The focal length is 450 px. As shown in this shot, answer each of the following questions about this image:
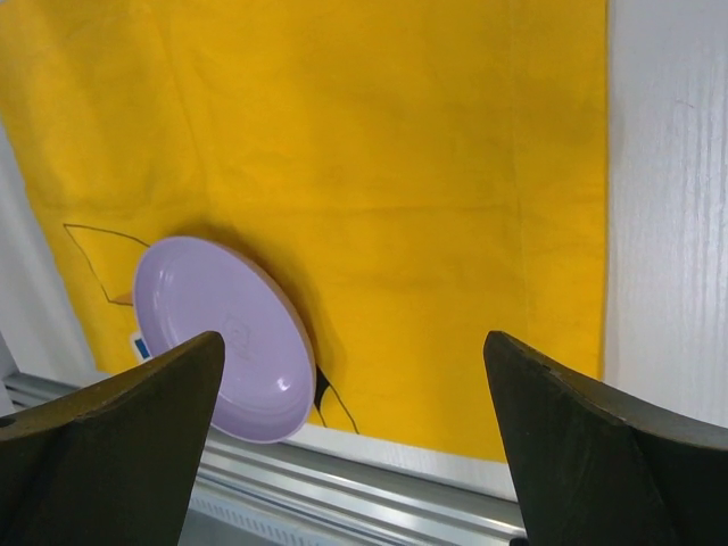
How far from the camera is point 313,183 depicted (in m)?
0.30

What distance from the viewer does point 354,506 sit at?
418mm

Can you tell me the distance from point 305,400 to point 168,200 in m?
0.20

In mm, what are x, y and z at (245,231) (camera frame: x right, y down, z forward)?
(-92, -35, 347)

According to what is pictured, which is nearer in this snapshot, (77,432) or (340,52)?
(77,432)

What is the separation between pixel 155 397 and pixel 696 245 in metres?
0.24

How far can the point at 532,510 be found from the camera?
0.11 meters

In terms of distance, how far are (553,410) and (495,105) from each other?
181 millimetres

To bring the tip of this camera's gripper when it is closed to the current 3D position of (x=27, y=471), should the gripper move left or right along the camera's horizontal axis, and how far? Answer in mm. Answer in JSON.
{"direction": "left", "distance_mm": 43}

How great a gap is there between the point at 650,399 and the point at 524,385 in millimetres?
191

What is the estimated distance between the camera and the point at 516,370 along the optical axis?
0.395 ft

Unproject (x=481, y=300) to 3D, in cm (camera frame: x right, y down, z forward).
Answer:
(7.3, 1.5, 27.6)

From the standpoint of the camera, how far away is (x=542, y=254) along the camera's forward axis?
248 mm

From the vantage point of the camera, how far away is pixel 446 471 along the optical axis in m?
0.35

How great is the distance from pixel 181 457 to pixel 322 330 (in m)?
0.23

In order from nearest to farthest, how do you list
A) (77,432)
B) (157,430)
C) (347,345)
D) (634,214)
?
1. (77,432)
2. (157,430)
3. (634,214)
4. (347,345)

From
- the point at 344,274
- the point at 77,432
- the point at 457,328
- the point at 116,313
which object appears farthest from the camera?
the point at 116,313

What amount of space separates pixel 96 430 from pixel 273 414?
1.124ft

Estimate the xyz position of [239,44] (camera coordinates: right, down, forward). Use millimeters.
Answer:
(-81, -151, 288)

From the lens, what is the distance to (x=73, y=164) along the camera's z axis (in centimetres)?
41.9

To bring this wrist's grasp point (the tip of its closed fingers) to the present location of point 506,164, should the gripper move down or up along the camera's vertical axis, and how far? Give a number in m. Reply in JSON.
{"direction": "up", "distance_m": 0.081}

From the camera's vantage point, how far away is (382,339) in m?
0.32

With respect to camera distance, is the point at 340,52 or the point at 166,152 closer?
the point at 340,52

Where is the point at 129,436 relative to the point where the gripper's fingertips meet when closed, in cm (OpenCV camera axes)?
(-4.3, 1.2, -6.1)

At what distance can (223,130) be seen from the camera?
32.0 cm

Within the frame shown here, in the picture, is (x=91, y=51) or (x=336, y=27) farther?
(x=91, y=51)

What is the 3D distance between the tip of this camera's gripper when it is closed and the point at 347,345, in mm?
196
